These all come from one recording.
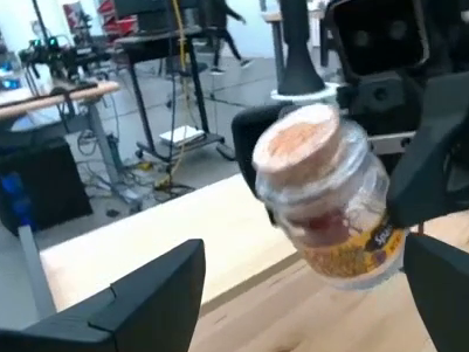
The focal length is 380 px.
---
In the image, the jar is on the right.
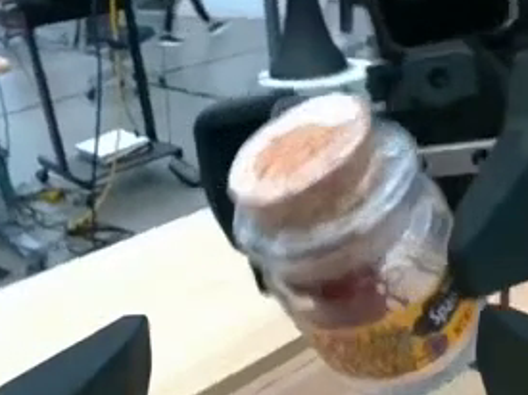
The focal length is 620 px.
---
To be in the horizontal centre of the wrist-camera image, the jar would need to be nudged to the left.
